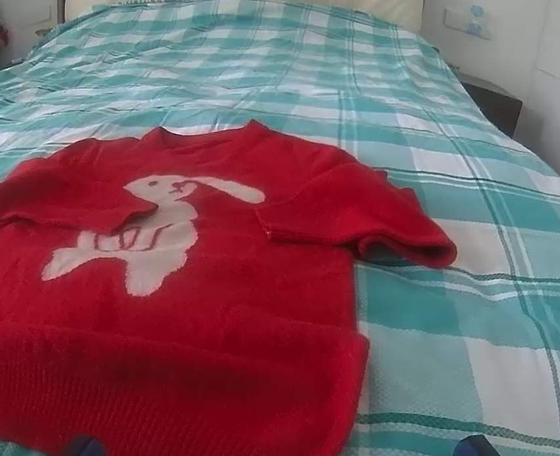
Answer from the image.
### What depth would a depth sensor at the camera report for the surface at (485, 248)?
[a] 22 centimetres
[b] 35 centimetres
[b] 35 centimetres

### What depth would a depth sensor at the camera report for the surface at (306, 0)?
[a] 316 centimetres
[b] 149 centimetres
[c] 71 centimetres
[b] 149 centimetres

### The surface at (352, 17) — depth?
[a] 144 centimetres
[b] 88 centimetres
[a] 144 centimetres

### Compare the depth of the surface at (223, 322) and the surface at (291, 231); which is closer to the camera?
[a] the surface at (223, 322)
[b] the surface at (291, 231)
[a] the surface at (223, 322)

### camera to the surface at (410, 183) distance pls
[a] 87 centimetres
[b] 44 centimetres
[b] 44 centimetres

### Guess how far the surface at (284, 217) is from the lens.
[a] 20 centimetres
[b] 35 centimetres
[b] 35 centimetres

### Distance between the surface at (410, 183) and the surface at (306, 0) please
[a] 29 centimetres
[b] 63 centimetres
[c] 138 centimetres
[c] 138 centimetres

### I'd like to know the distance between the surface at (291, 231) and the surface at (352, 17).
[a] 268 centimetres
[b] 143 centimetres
[b] 143 centimetres

